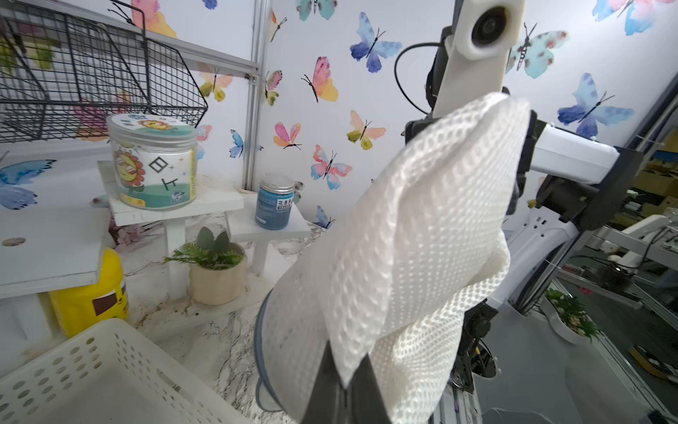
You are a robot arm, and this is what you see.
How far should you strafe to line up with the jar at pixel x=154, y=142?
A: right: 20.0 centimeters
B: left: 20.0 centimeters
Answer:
B
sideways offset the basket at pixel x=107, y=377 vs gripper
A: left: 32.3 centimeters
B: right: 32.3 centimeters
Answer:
A
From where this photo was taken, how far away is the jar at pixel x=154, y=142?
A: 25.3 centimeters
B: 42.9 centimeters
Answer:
A
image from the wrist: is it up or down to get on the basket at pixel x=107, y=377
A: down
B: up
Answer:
A
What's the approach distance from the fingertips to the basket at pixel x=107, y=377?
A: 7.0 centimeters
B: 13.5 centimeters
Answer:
B
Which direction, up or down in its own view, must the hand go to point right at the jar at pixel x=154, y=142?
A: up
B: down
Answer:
A
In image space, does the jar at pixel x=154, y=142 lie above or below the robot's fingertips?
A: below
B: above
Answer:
B
